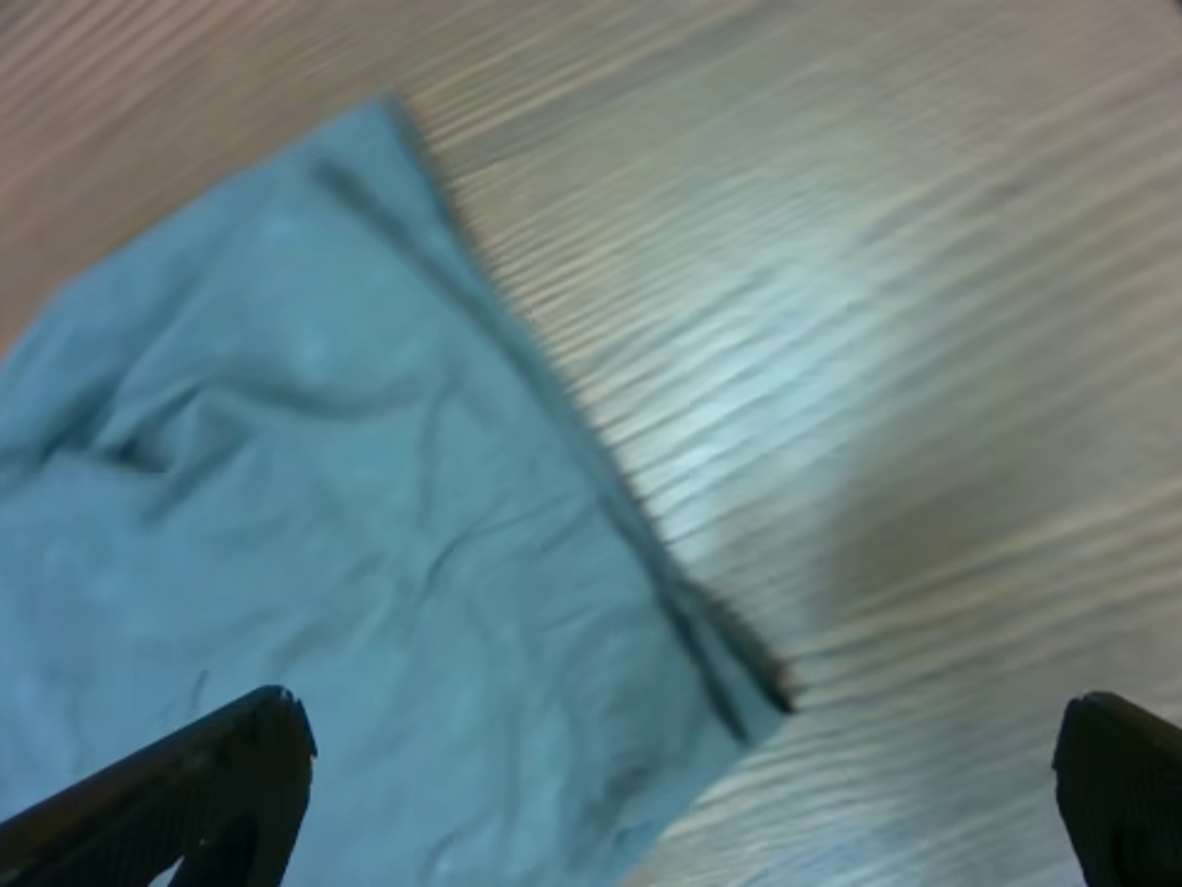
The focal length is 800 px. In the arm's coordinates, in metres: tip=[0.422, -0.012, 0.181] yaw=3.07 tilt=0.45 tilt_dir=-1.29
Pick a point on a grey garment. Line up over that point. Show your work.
Grey garment: pixel (272, 489)
Spot straight below the gripper: (772, 539)
Error right in the picture ≈ -0.193 m
Error up in the picture ≈ 0.013 m
Picture right, in the arm's axes = (cos(yaw), sin(yaw)) = (cos(3.07), sin(3.07)) = (-0.997, 0.072)
Picture up, in the arm's axes = (-sin(yaw), cos(yaw)) = (-0.072, -0.997)
Move = error right × picture right + error up × picture up = -0.193 × (-0.997, 0.072) + 0.013 × (-0.072, -0.997) = (0.191, -0.027) m
Target = tip + move = (0.422, -0.012) + (0.191, -0.027) = (0.613, -0.039) m
Length of the move = √(0.191² + (-0.027)²) = 0.193 m
Lined up before the move (within 0.02 m)? 0.193 ≥ 0.02, so no
